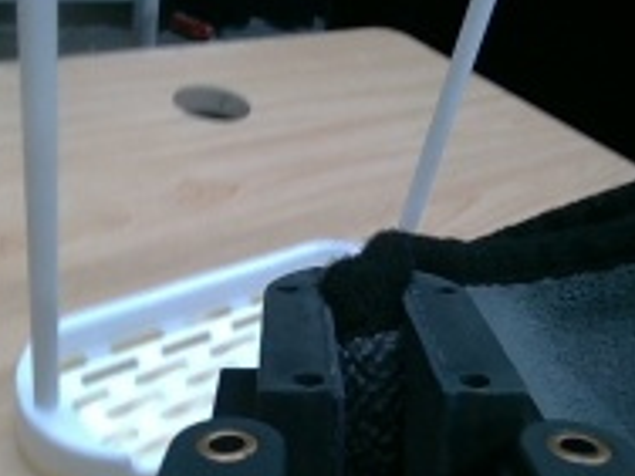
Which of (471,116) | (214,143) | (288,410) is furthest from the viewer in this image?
(471,116)

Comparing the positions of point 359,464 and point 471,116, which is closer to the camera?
point 359,464

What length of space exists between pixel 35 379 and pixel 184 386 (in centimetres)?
5.9

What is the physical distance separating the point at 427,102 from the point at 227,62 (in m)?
0.147

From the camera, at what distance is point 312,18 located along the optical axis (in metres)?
2.587

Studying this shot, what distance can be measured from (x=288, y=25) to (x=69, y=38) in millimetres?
795

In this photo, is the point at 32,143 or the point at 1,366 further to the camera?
the point at 1,366

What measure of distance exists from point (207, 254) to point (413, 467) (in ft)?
0.864

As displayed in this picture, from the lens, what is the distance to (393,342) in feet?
0.334

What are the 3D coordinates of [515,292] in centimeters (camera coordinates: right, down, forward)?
(3.8, 1.1, 14.4)

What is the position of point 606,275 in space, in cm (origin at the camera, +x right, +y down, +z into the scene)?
(6.2, 0.8, 16.1)

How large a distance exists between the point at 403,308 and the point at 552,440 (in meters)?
0.034

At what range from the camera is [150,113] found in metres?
0.445

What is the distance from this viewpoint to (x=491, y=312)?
5.40 inches

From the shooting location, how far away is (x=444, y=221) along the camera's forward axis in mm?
413

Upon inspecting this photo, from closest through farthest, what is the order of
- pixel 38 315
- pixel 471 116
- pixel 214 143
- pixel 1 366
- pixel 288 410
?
pixel 288 410 < pixel 38 315 < pixel 1 366 < pixel 214 143 < pixel 471 116

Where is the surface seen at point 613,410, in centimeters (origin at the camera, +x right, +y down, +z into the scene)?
(6.0, 3.5, 14.8)

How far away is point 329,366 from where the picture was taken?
0.273 ft

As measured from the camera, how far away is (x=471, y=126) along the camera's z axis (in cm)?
53.0

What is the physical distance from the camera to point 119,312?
0.260 metres

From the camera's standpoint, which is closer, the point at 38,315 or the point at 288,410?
the point at 288,410

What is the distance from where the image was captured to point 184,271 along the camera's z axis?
328 mm

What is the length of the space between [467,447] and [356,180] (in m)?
0.360
